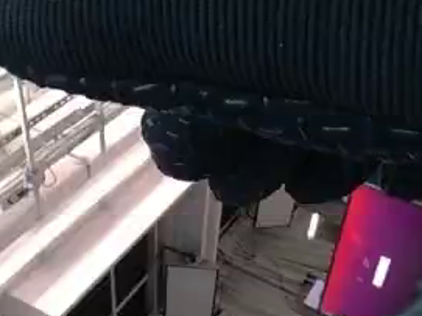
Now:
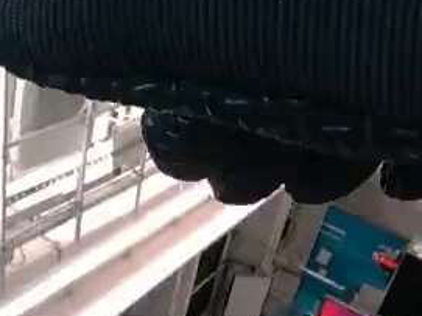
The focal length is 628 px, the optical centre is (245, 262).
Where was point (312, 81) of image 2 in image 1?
on the gripper
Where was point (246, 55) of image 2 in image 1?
on the gripper
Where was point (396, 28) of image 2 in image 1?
on the gripper
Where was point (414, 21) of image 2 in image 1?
on the gripper
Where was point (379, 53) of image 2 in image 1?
on the gripper
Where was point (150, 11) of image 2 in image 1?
on the gripper
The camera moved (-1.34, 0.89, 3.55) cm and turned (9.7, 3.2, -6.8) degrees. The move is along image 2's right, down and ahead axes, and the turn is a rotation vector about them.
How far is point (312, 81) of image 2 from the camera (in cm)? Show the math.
Same point in image 1: it moves with the camera, so can't triangulate
Estimated depth ≈ 6.4 cm
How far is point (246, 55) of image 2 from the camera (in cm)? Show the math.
Same point in image 1: it moves with the camera, so can't triangulate
Estimated depth ≈ 6.5 cm
